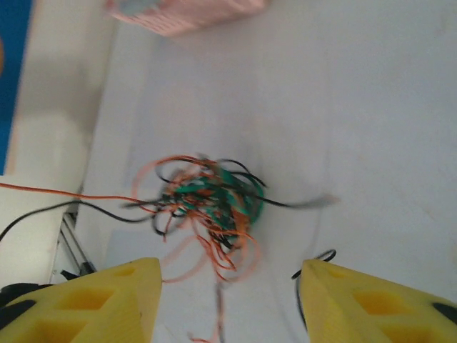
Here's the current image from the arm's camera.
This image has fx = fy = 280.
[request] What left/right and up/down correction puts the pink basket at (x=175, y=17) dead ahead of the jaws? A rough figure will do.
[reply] Left 6 cm; up 9 cm.
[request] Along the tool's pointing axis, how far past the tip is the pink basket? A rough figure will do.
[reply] 27 cm.
